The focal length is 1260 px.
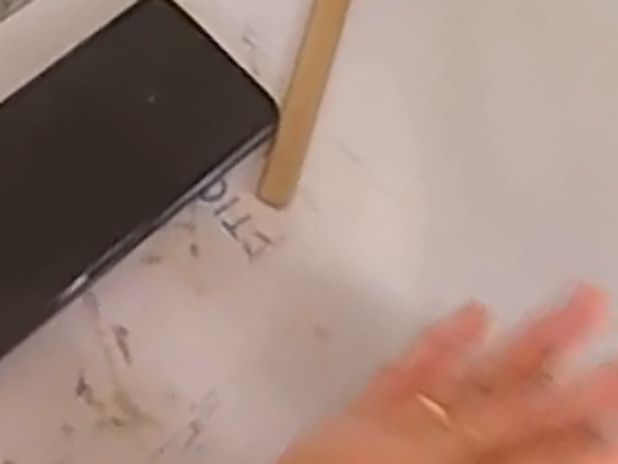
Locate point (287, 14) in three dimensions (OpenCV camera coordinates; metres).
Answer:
(-0.009, -0.090, 0.515)

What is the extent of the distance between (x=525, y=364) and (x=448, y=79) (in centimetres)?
17.7

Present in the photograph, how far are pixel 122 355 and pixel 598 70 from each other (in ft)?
0.731

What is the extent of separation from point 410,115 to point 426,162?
2.1 cm

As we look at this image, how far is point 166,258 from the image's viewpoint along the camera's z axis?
1.586ft

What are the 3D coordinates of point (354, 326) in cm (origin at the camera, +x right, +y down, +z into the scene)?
(1.7, 3.5, 48.1)

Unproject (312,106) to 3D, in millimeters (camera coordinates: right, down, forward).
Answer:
(1, -50, 501)

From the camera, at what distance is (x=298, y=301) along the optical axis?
483 millimetres

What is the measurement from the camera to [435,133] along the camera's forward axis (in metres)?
0.509

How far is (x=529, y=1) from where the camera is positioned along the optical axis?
0.522m

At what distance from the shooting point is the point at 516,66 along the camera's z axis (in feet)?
1.695

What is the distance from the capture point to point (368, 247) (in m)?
0.493

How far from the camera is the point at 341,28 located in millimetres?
510

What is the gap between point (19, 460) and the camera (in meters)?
0.457

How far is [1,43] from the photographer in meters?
0.509

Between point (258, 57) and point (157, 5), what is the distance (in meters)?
0.046
